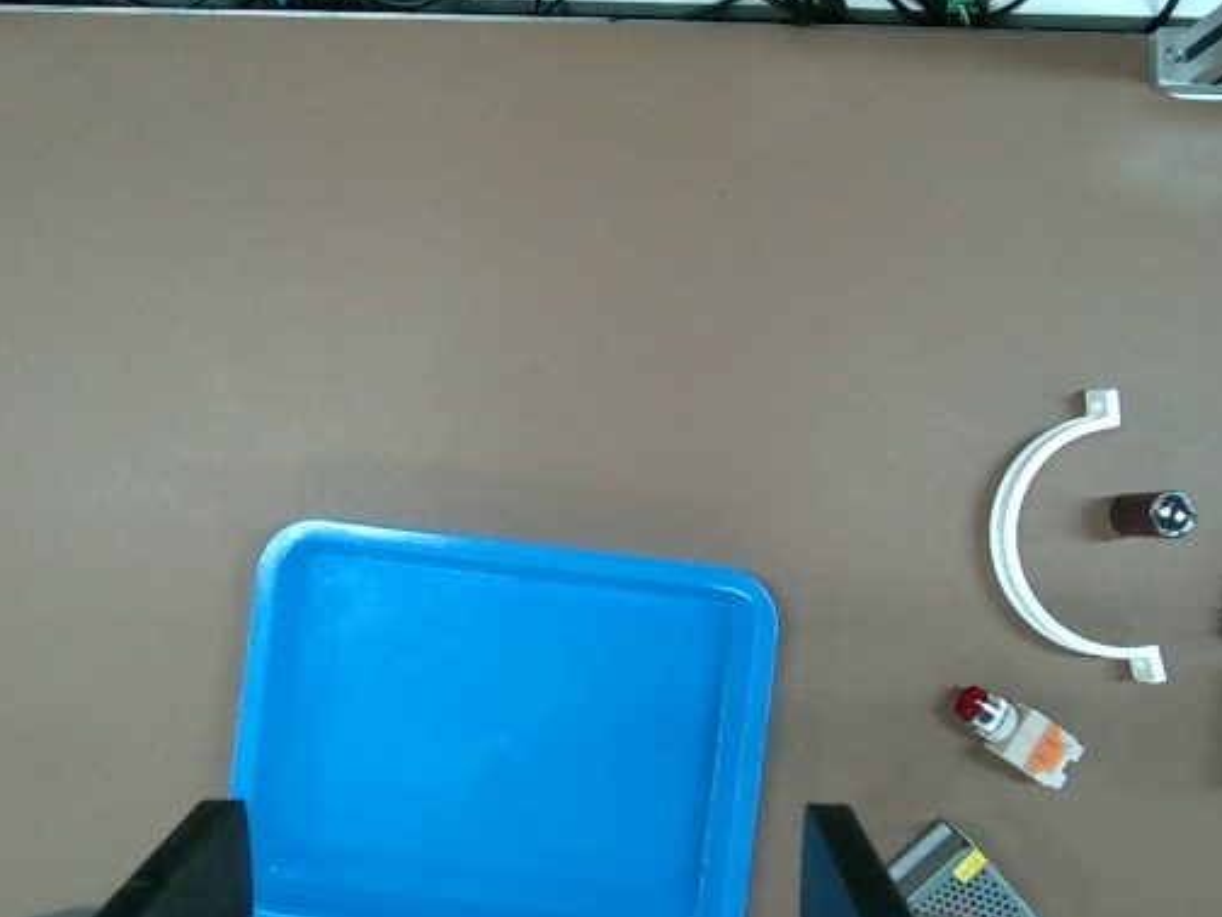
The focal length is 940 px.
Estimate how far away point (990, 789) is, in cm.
62.9
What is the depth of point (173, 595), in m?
0.62
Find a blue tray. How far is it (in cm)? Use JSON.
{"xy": [505, 738], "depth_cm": 62.0}
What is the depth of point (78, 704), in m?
0.61
